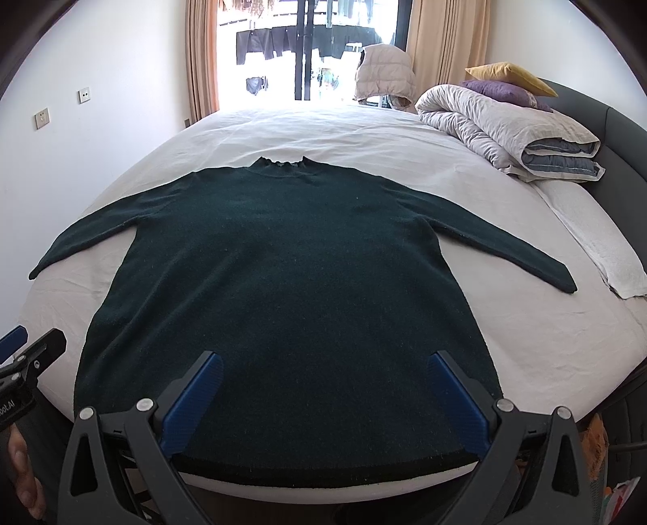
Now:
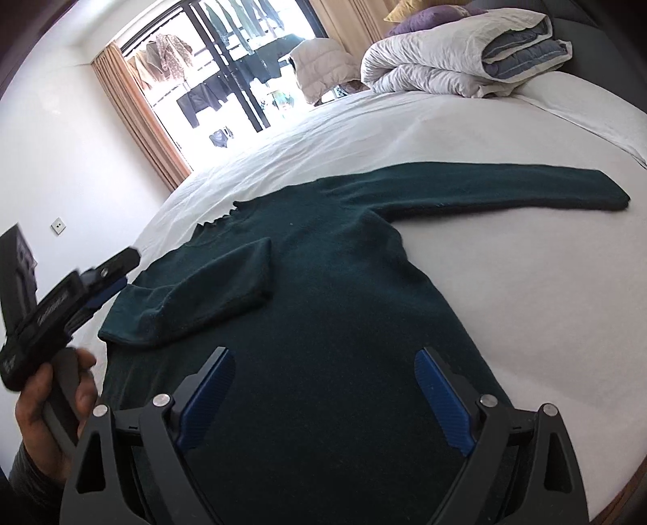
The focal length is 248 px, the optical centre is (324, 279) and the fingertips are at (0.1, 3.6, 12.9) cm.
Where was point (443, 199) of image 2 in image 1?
[463, 232]
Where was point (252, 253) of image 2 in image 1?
[321, 204]
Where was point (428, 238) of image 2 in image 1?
[450, 249]
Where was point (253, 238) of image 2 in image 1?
[322, 192]
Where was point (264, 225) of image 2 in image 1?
[332, 188]
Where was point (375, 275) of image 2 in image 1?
[423, 255]
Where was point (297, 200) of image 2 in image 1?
[362, 183]
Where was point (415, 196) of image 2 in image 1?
[447, 222]
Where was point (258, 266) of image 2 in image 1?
[327, 216]
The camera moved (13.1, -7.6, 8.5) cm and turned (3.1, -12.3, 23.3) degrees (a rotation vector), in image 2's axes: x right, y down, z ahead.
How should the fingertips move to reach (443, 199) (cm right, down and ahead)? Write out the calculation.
In image 1: (463, 232)
Lens distortion: too large to triangulate
Depth by eye ≈ 23.0 cm
Right of the camera ≈ 12.6 cm
Down from the camera ≈ -8.5 cm
From the fingertips = (right, down, depth) − fingertips = (12.6, -8.5, 23.0) − (0.1, 3.6, 12.9) = (12.5, -12.1, 10.1) cm
Would the fingertips close on that exact spot? no
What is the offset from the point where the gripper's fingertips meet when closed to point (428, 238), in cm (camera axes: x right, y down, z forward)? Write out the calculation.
In image 1: (450, 249)
Lens distortion: too large to triangulate
Depth by eye ≈ 21.4 cm
Right of the camera ≈ 9.7 cm
Down from the camera ≈ -3.8 cm
From the fingertips = (right, down, depth) − fingertips = (9.7, -3.8, 21.4) − (0.1, 3.6, 12.9) = (9.6, -7.4, 8.5) cm
Would the fingertips close on that exact spot? no
